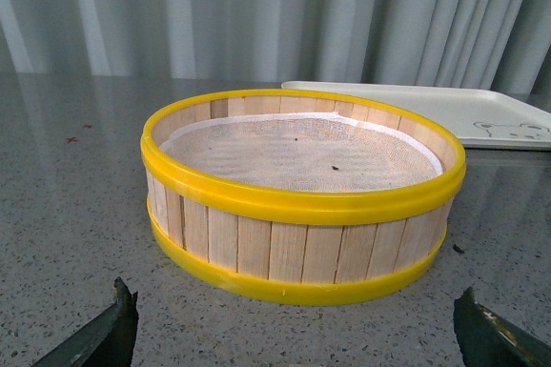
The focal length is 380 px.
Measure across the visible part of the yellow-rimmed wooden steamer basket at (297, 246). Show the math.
True span ≈ 17.6 cm
Edges: (148, 186), (449, 208)
Apparent span = √((449 − 148)² + (208 − 186)²) = 302 px
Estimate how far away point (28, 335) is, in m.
0.183
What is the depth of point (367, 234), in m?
0.189
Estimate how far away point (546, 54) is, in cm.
70.0
